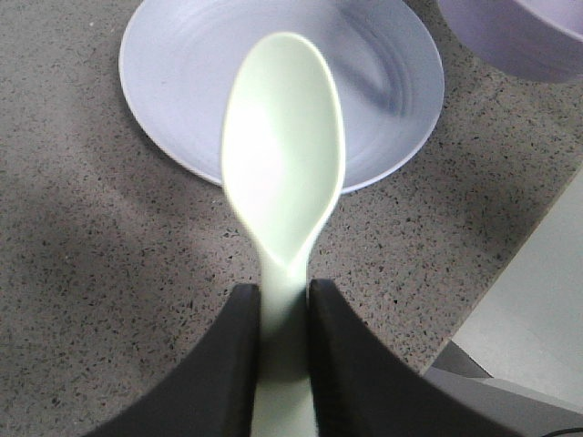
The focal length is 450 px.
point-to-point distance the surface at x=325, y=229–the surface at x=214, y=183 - 7.6cm
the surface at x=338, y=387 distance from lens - 7.6cm
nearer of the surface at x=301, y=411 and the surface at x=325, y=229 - the surface at x=301, y=411
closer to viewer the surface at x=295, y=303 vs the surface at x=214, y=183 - the surface at x=295, y=303
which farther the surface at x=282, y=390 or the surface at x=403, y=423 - the surface at x=282, y=390
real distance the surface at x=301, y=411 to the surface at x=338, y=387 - 3.9cm
